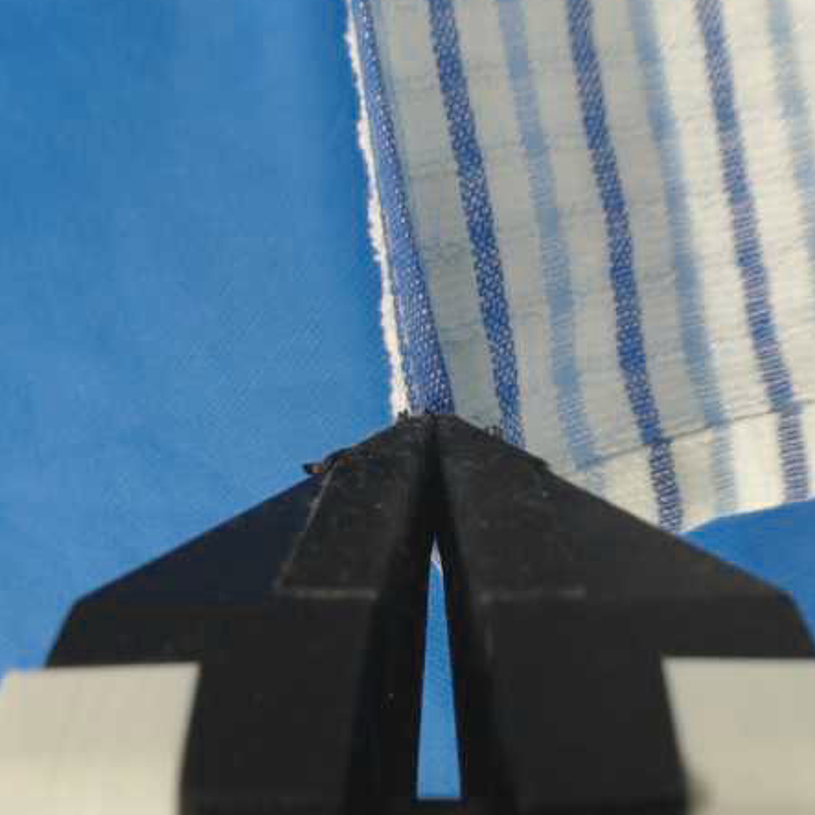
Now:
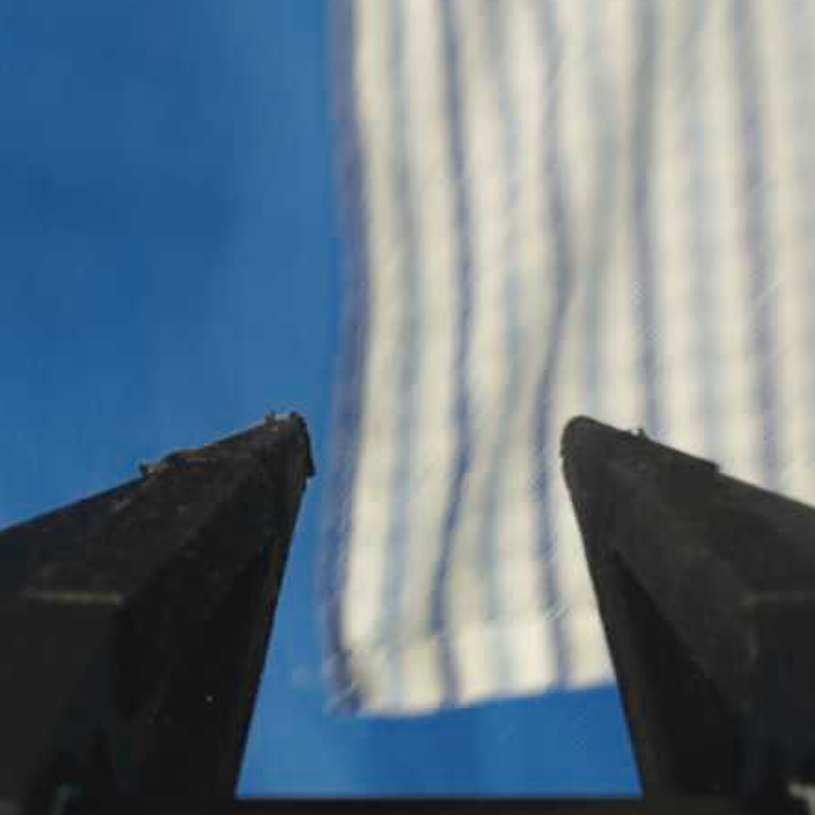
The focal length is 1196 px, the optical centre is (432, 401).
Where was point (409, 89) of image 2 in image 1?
out of view
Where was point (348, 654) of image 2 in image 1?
hidden
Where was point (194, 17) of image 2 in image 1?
out of view
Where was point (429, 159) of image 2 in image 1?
out of view
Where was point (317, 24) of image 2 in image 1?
out of view
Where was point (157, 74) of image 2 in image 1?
out of view
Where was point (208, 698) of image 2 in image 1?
on the gripper
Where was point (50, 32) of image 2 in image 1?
out of view
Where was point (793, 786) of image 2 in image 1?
on the gripper
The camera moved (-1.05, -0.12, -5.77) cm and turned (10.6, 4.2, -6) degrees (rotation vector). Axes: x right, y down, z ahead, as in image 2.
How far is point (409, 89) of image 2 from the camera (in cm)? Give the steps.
In image 1: out of view, so can't triangulate
Depth ≈ 30.2 cm
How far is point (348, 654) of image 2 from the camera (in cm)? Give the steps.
In image 1: hidden, so can't triangulate
Depth ≈ 29.2 cm
